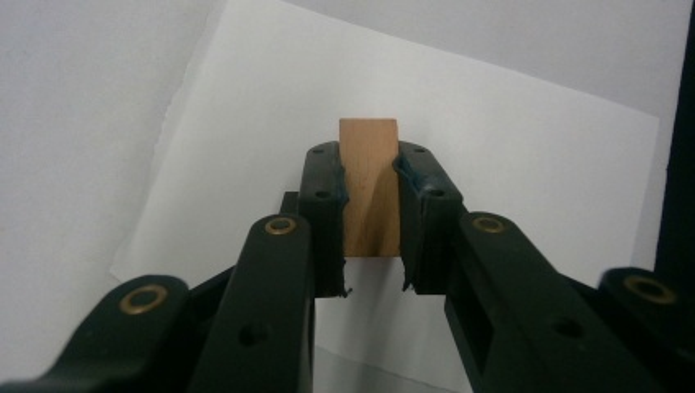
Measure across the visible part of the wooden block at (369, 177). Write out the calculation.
True size ≈ 3.6 cm
Opposite edges: (368, 119), (371, 255)
Size in the image = sqrt((371 - 368)^2 + (255 - 119)^2) = 136 px
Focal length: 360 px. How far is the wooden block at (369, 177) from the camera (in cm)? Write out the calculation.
Distance from the camera = focal length * true size / size in the image = 360 * 3.6 / 136 = 9.5 cm
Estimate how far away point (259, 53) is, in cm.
11.7
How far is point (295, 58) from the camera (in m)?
0.12
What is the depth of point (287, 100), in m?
0.12
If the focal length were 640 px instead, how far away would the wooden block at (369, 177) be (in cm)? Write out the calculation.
Distance from the camera = focal length * true size / size in the image = 640 * 3.6 / 136 = 16.9 cm
